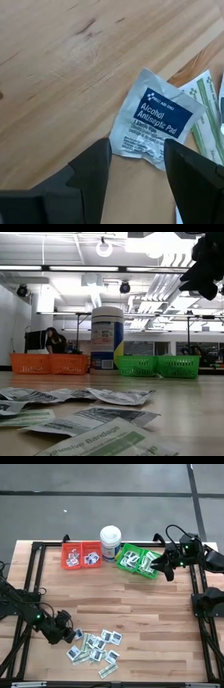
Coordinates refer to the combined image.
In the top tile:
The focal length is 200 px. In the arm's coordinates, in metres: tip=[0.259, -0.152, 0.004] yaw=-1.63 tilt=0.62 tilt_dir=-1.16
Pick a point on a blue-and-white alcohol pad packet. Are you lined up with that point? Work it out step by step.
Blue-and-white alcohol pad packet: at (153, 118)
Spot straight below the gripper: (133, 147)
Error right in the image ≈ 0.013 m
Error up in the image ≈ 0.016 m
Image right, in the arm's axes = (cos(yaw), sin(yaw)) = (cos(-1.63), sin(-1.63)) = (-0.059, -0.998)
Image up, in the arm's axes = (-sin(yaw), cos(yaw)) = (0.998, -0.059)
Move = error right × image right + error up × image up = 0.013 × (-0.059, -0.998) + 0.016 × (0.998, -0.059) = (0.015, -0.014) m
Goal = tip + move = (0.259, -0.152) + (0.015, -0.014) = (0.274, -0.166) m
Distance to move = √(0.015² + (-0.014)²) = 0.021 m
Lined up (within 0.02 m)? 0.021 ≥ 0.02, so no
